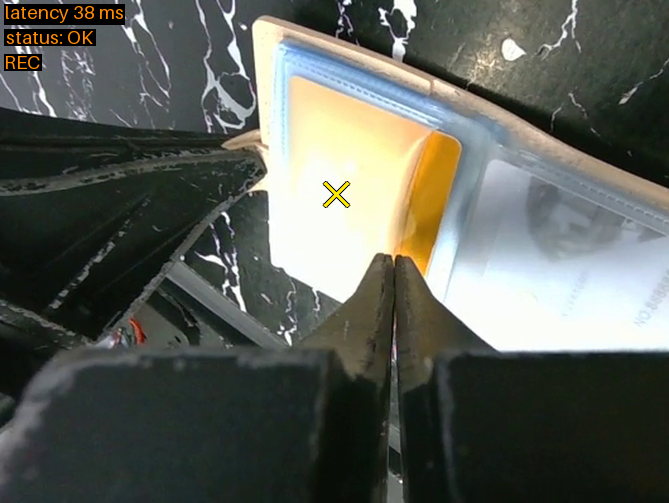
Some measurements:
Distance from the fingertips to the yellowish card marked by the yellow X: 0.03 m.
